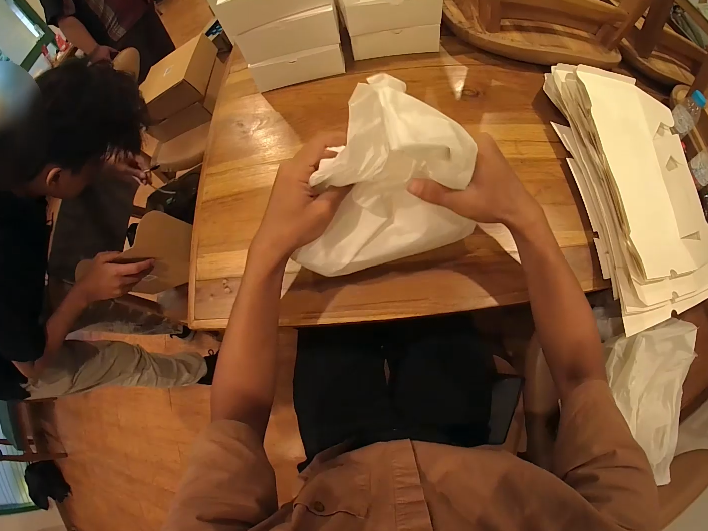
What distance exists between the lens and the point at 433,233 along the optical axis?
30.9 centimetres

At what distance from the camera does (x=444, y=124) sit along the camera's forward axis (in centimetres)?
18.8

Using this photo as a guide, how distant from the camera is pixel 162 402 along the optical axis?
3.795 feet

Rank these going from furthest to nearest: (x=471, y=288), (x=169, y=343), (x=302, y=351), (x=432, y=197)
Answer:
(x=169, y=343), (x=302, y=351), (x=471, y=288), (x=432, y=197)

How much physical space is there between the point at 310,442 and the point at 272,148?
0.55 m

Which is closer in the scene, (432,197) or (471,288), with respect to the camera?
(432,197)

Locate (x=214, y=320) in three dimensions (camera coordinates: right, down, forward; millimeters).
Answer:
(-197, 79, 401)

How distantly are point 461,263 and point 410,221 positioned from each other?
4.55 inches

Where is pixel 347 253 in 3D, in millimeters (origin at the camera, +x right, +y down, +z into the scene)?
(-7, -12, 317)

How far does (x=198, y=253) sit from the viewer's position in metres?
0.43

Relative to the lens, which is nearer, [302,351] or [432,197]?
[432,197]

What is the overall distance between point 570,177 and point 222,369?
531 millimetres

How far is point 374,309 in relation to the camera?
1.209ft

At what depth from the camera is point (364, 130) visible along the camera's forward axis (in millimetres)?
221

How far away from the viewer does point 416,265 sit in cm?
37.7

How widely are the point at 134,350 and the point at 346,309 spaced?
761mm

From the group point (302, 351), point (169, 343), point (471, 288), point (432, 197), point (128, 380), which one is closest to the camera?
point (432, 197)

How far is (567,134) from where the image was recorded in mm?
365

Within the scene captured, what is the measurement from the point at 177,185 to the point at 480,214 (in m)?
0.78

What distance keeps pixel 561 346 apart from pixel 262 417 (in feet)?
1.20

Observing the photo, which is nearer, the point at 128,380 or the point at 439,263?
the point at 439,263

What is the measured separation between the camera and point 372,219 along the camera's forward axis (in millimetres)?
313

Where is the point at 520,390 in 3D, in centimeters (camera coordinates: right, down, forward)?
(36.6, 27.9, 57.2)
